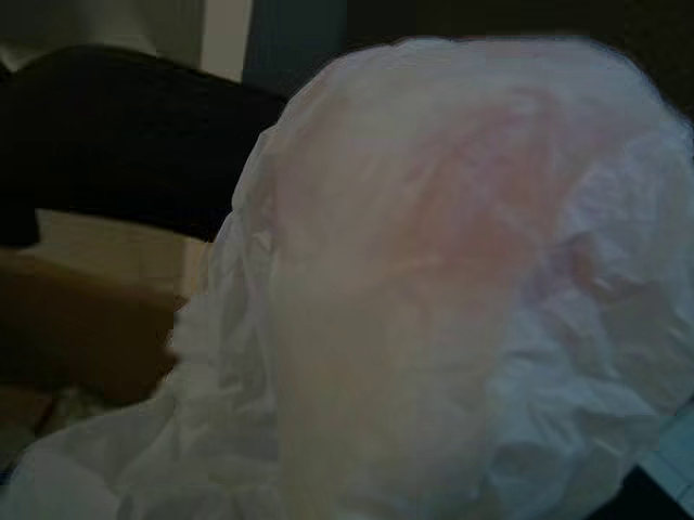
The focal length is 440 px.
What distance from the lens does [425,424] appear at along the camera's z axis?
7.6 centimetres

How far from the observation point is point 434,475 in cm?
7.7

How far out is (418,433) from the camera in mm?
76

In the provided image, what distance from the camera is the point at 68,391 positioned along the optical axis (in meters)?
0.425
